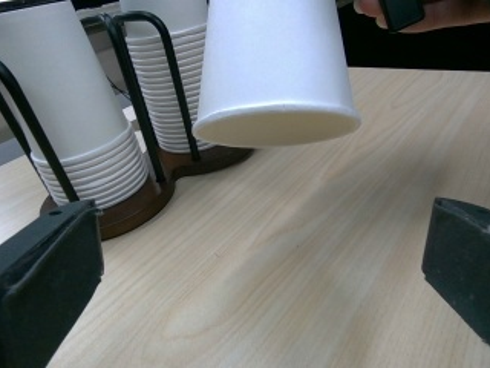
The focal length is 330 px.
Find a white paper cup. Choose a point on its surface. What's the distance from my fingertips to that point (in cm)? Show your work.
Where the fingertips would meet: at (264, 206), depth: about 11.4 cm
White paper cup: at (274, 97), depth: about 12.6 cm
Forward = object depth - fingertip depth = 12.6 - 11.4 = 1.2 cm
Right of the fingertips: about 0.5 cm
Down from the fingertips: about -4.1 cm
Straight-line distance = sqrt(forward^2 + right^2 + down^2) = sqrt(1.2^2 + 0.5^2 + (-4.1)^2) = 4.3 cm
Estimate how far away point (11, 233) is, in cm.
25.9
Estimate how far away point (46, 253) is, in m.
0.064
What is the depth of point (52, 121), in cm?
20.8
